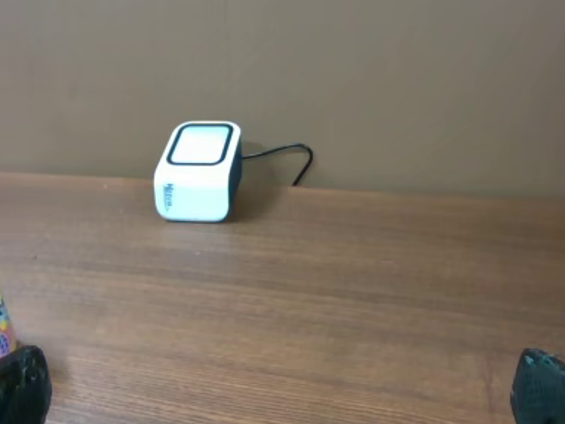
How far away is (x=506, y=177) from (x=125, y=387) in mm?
510

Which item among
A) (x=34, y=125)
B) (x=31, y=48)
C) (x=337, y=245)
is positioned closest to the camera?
(x=337, y=245)

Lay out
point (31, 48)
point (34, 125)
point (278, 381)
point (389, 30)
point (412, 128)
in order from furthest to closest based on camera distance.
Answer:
point (34, 125) → point (31, 48) → point (412, 128) → point (389, 30) → point (278, 381)

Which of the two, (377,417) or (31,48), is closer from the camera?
(377,417)

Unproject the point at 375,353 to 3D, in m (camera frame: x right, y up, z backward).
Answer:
(0.071, -0.108, -0.370)

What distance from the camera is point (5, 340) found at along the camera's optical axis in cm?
36.2

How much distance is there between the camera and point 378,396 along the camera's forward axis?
13.09 inches

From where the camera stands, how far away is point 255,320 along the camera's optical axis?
0.409m

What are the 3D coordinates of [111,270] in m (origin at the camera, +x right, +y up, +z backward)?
(-0.171, -0.058, -0.484)

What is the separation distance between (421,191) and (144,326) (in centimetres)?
40.6

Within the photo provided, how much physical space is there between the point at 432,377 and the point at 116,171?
21.74 inches

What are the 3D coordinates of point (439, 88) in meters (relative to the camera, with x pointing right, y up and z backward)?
(0.192, 0.151, -0.580)

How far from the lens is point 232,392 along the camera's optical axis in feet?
1.117

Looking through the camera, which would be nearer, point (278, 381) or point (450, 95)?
point (278, 381)

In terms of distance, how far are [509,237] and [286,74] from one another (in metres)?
0.326

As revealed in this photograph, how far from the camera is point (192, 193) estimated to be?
55.1 cm

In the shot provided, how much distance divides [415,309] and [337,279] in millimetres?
78

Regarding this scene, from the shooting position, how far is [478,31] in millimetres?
543

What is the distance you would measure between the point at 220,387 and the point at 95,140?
0.490 m

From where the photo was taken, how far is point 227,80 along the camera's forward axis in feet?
2.063

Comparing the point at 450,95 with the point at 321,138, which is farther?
the point at 321,138

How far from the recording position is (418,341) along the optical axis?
0.381m

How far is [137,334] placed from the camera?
1.306ft
